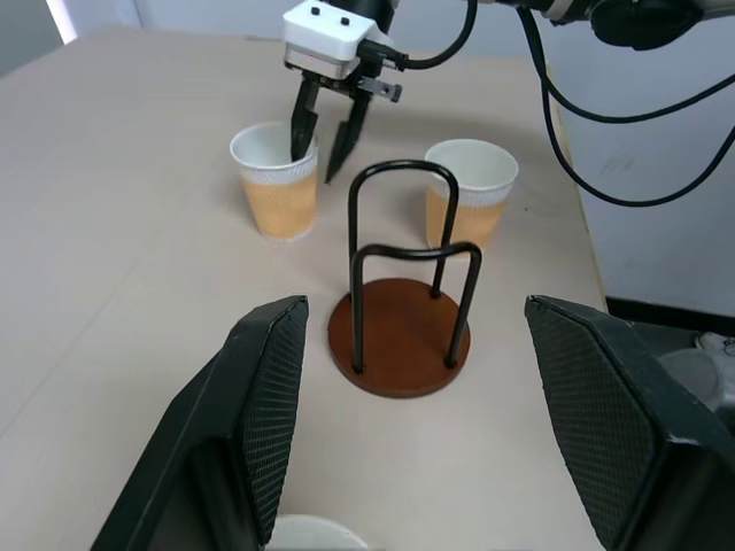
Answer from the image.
How far from the holder @ column 402, row 334 is pixel column 77, row 297? Reply in plain English. Best guess: 10.5 in.
Tell me the distance from the viewpoint to the holder @ column 402, row 334. Reply in plain English. That's 13.2 in.
Which one is closer to the lens, pixel column 368, row 411 or pixel column 559, row 304, in this image? Reply in plain English. Pixel column 559, row 304.
